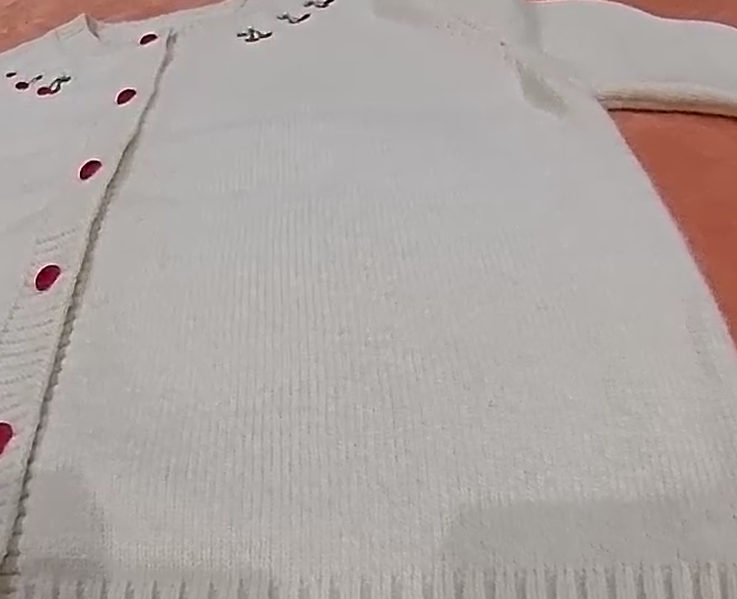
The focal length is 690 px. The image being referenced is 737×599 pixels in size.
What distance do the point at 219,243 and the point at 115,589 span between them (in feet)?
0.475

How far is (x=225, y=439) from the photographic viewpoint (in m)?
0.198

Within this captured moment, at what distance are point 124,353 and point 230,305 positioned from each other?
0.135 ft

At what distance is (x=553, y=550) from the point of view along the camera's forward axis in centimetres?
16.4

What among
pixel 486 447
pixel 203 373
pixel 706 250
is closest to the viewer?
pixel 486 447

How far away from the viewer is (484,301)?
0.232 m

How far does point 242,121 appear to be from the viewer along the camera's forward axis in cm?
34.1

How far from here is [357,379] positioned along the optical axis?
0.693 feet

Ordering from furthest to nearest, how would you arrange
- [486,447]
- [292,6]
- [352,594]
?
[292,6], [486,447], [352,594]

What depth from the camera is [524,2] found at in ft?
1.354

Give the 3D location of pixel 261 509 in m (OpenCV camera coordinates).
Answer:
(-0.030, 0.057, 0.179)

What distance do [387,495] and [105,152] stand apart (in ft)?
0.812

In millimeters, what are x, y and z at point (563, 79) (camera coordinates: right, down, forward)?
(102, -121, 344)

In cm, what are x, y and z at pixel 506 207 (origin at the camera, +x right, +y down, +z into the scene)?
(5.5, -3.8, 27.1)

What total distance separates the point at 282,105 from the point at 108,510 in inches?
9.27

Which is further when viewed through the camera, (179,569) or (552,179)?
(552,179)

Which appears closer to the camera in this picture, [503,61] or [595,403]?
[595,403]

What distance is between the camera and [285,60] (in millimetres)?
393

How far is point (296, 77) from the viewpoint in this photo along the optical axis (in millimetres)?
374

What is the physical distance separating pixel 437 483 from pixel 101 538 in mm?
97

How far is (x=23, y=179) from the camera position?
33.0 centimetres

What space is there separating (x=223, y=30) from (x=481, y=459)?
0.373 metres
